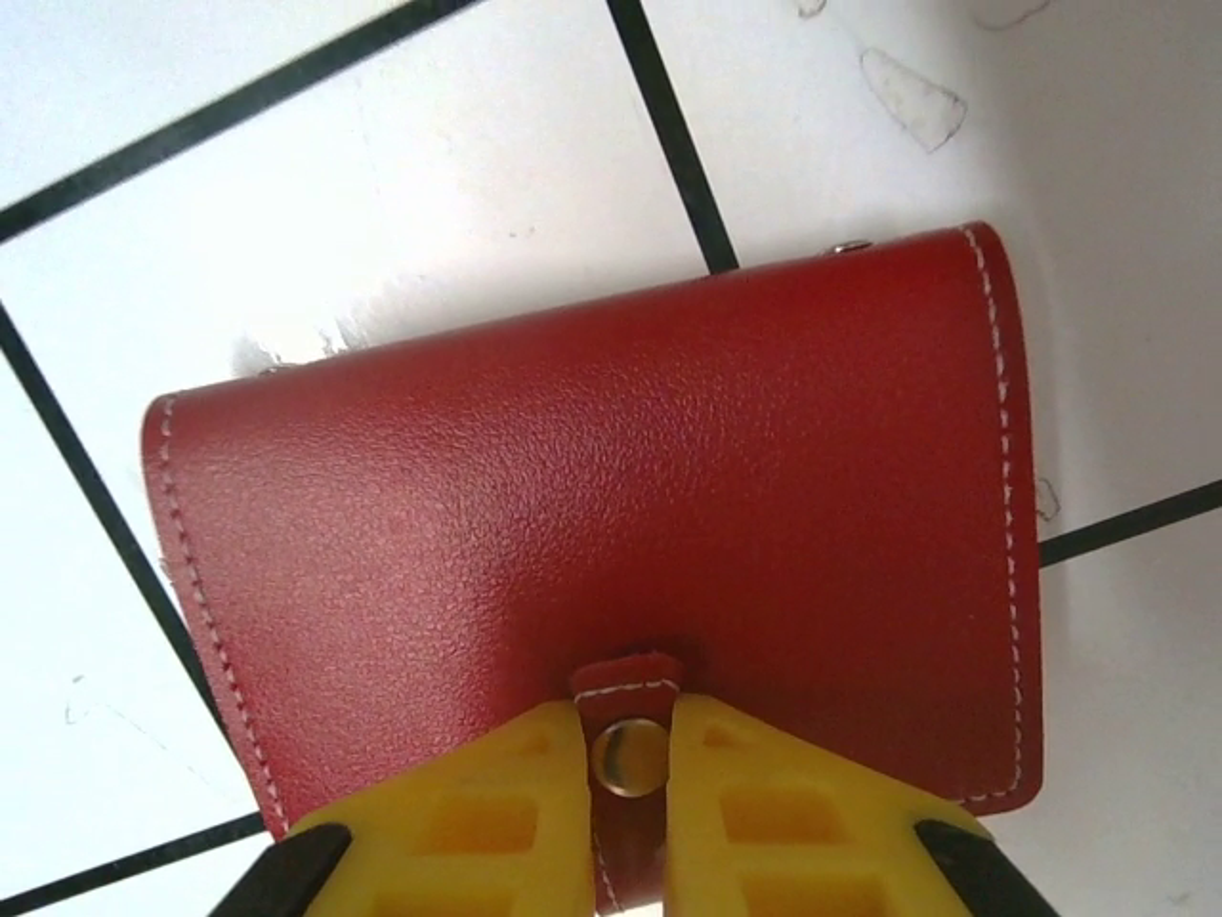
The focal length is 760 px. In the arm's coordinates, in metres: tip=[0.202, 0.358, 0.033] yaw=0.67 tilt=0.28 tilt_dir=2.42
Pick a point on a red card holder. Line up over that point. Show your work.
Red card holder: pixel (590, 478)
Spot straight below the gripper: (627, 745)
Gap right in the picture ≈ -0.003 m
Gap up in the picture ≈ 0.034 m
Picture right, in the arm's axes = (cos(yaw), sin(yaw)) = (cos(0.67), sin(0.67)) = (0.784, 0.621)
Picture up, in the arm's axes = (-sin(yaw), cos(yaw)) = (-0.621, 0.784)
Move = gap right · picture right + gap up · picture up = -0.003 · (0.784, 0.621) + 0.034 · (-0.621, 0.784) = (-0.023, 0.025) m
Goal = tip + move = (0.202, 0.358) + (-0.023, 0.025) = (0.179, 0.383) m
Length of the move = √((-0.023)² + 0.025²) = 0.034 m
Already lined up (within 0.02 m)? 0.034 ≥ 0.02, so no
